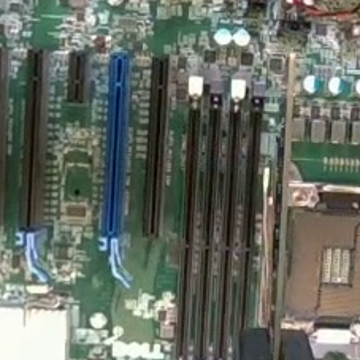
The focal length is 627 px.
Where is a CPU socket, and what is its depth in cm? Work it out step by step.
Position in the image: (338, 256)
Edge pixels: (333, 316), (339, 213)
Apparent size = √((339 − 333)² + (316 − 213)²) = 103 px
True size ≈ 5.4 cm
Distance from the camera = focal length × true size / apparent size = 627 × 5.4 / 103 = 32.9 cm
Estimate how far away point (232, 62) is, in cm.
31.5
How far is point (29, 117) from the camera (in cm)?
30.4
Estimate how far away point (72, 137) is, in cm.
31.4
